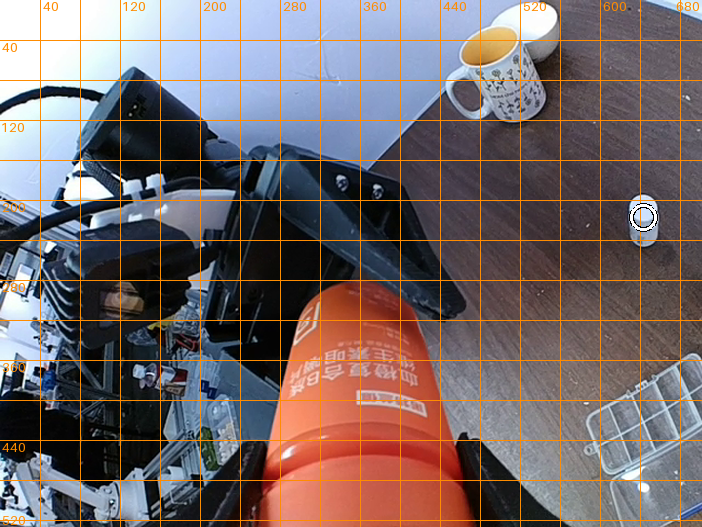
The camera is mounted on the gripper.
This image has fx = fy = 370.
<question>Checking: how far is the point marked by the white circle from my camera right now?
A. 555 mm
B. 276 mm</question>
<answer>B.</answer>
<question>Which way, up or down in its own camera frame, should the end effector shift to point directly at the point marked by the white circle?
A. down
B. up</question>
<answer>B.</answer>
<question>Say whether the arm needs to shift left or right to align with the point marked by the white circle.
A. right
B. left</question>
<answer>A.</answer>
